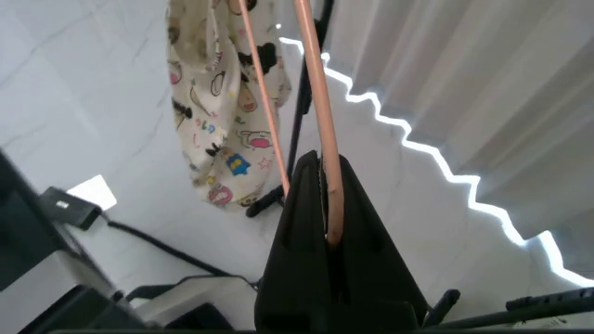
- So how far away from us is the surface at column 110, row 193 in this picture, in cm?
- Around 120 cm.
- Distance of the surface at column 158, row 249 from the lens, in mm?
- Around 1114 mm.
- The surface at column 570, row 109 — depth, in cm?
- Around 84 cm.
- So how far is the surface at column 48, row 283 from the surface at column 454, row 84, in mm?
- Around 1218 mm.
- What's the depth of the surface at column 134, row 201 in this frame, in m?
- Around 1.20 m.
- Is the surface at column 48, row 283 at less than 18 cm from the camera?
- No.
